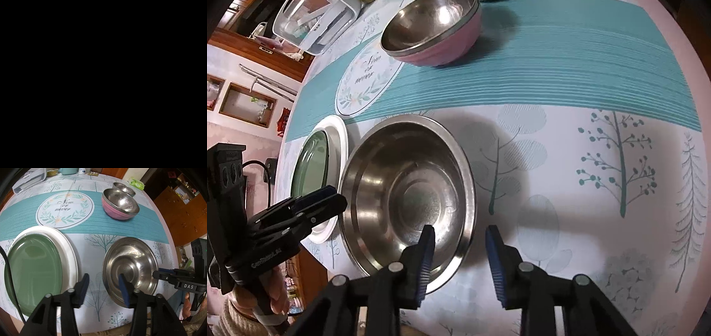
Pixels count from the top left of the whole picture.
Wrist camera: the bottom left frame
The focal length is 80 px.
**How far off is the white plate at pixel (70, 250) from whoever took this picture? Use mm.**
151mm

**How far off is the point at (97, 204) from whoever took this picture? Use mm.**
234mm

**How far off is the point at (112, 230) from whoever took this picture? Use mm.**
218mm

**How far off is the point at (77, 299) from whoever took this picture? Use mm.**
68mm

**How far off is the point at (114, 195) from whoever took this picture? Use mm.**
199mm

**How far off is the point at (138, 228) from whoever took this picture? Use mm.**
256mm

